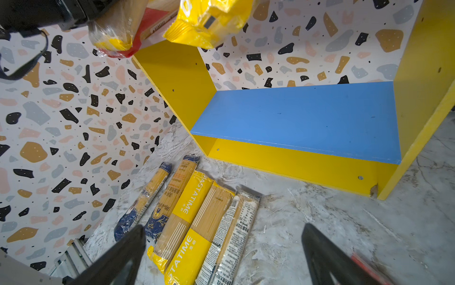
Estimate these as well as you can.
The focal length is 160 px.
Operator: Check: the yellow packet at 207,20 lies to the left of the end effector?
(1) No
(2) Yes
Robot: 2
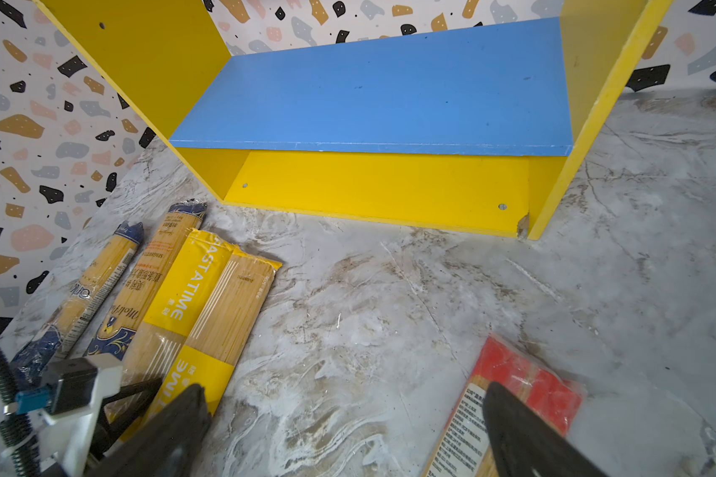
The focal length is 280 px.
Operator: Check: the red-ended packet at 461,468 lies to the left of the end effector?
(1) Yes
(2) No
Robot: 2
